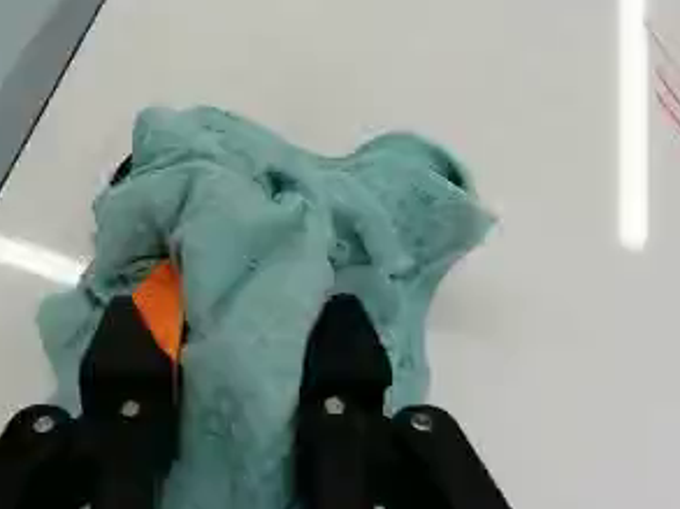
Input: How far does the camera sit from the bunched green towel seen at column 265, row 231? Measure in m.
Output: 0.170
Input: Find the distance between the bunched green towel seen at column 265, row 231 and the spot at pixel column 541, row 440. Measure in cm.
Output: 14.7
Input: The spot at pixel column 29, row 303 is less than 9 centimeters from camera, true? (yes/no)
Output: no
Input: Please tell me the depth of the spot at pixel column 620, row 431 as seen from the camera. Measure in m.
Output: 0.254
